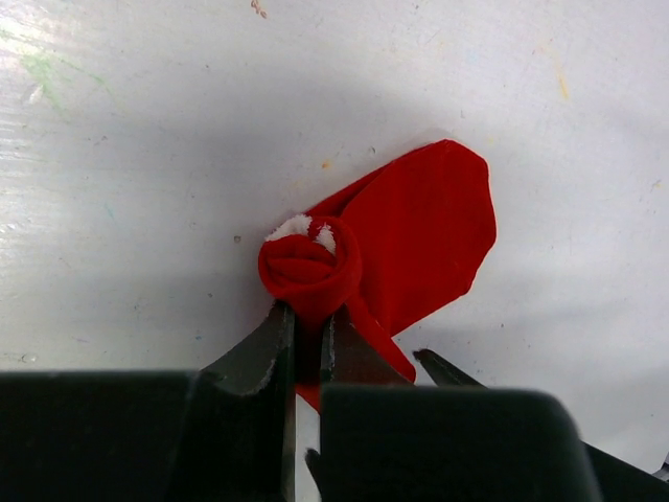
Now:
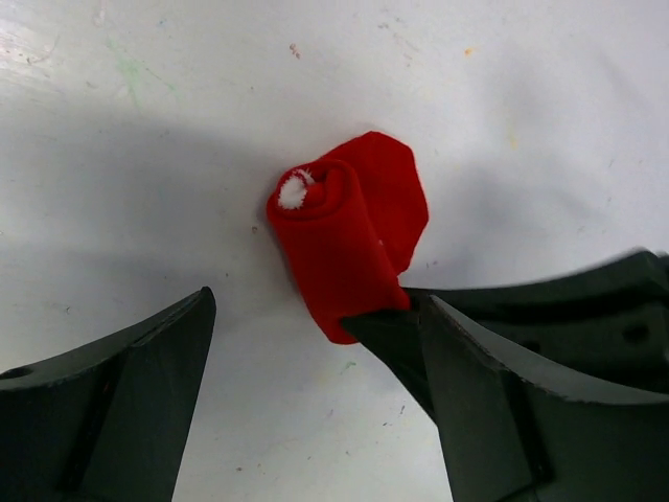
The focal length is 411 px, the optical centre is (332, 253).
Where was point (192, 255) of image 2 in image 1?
[163, 277]
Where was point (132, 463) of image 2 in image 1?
on the gripper
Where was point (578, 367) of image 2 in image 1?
moved
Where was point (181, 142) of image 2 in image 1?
[125, 147]
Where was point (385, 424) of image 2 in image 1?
hidden
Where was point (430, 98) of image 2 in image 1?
[449, 47]
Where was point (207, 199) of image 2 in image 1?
[170, 210]
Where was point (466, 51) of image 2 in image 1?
out of view
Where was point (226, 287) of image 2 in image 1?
[210, 306]
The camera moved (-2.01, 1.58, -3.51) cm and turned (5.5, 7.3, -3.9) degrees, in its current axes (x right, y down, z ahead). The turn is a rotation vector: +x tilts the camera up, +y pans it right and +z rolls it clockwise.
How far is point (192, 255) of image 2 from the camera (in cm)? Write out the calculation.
Same point in image 1: (163, 277)
Lens distortion: small
Without the rotation = (163, 277) rotated by (-5.5, -7.3, 3.9) degrees = (93, 305)
Shift in x = 93 - 192 = -99 px
Pixels from centre = 93 - 332 = -239 px
Depth = (focal length * move right - pixels from centre * move ahead) / shift = (411 * (-2.01) - (-239) * (-3.51)) / (-99) = (-826.11 - 838.89) / (-99) = -1665 / (-99) = 16.8 cm
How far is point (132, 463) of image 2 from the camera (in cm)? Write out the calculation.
Same point in image 1: it moves with the camera, so can't triangulate
Depth: about 8.8 cm
